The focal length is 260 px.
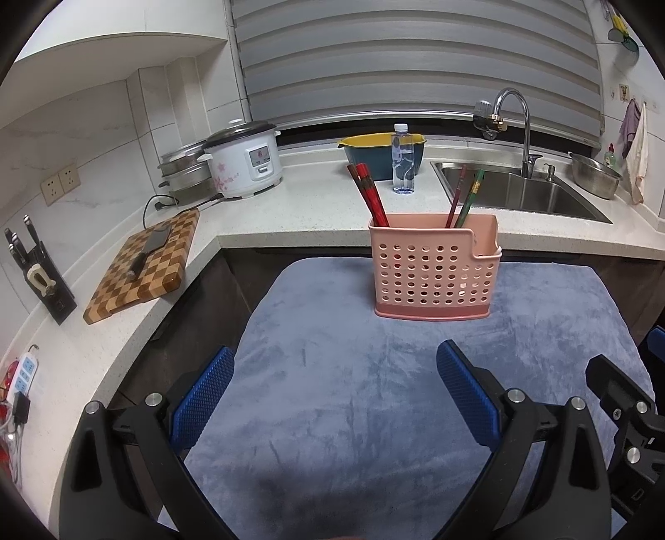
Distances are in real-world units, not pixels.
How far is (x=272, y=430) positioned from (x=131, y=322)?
337 mm

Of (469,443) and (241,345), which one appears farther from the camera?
(241,345)

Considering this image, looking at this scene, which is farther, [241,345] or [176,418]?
[241,345]

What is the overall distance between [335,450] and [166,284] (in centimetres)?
39.6

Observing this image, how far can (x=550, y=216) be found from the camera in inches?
17.76

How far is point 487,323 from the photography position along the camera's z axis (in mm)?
325

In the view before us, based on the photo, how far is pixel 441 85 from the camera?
2.376ft

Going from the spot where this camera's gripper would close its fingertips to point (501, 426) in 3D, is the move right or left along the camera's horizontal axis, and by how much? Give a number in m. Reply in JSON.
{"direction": "right", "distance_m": 0.052}

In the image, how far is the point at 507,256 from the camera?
0.445 meters

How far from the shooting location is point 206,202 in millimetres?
753

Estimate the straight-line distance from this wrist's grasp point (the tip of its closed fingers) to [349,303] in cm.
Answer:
28.5

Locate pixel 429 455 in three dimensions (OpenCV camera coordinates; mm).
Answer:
(101, 194, 200)

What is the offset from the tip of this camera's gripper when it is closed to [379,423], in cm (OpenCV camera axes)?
(5.2, 13.7, 11.4)

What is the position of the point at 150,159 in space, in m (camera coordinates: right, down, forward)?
(-0.781, -0.473, 0.815)

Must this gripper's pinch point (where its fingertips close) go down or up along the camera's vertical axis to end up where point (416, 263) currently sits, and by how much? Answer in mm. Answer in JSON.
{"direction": "up", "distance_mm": 42}

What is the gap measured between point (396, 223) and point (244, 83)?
100.3cm

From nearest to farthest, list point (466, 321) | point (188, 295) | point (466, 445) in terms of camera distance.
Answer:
1. point (466, 445)
2. point (466, 321)
3. point (188, 295)

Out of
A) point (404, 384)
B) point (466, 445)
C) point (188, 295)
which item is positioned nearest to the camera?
point (466, 445)

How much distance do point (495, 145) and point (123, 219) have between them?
1547mm

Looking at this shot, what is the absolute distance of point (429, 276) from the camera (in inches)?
12.79

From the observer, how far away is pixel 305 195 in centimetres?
69.3

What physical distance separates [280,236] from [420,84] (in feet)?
2.623

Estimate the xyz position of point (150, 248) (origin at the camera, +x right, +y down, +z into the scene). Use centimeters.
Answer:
(-46.2, -5.4, 52.6)

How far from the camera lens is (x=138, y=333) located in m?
0.351

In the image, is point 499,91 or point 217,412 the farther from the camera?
point 499,91

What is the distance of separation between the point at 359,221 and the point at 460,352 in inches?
17.78

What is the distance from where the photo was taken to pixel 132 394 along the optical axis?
32.5 cm
